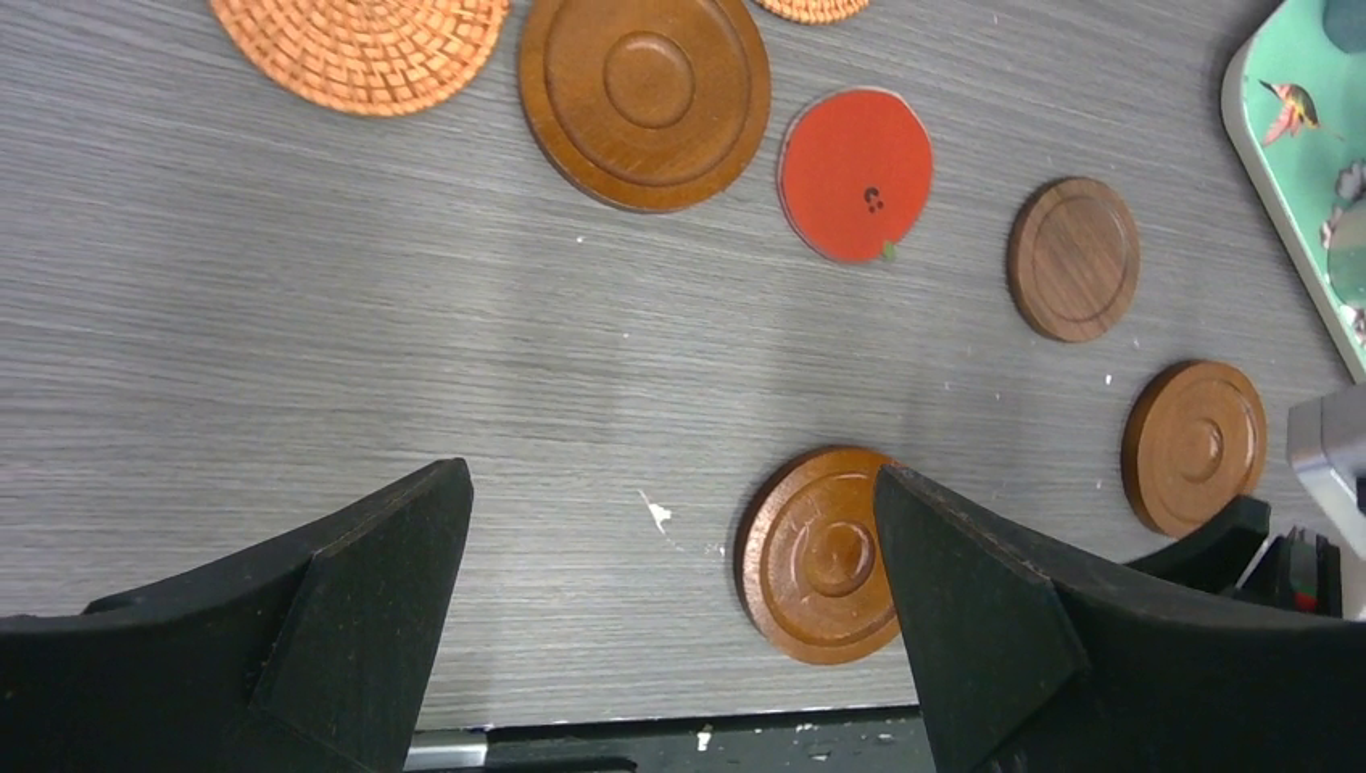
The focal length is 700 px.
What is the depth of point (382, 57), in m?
0.263
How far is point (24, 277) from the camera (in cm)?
23.8
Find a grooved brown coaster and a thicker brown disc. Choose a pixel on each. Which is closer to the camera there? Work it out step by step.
Grooved brown coaster: at (809, 556), depth ≈ 33.8 cm
Thicker brown disc: at (1192, 458), depth ≈ 41.9 cm
Compare the depths: 33.8 < 41.9
Closer to the camera: grooved brown coaster
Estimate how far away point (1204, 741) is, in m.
0.058
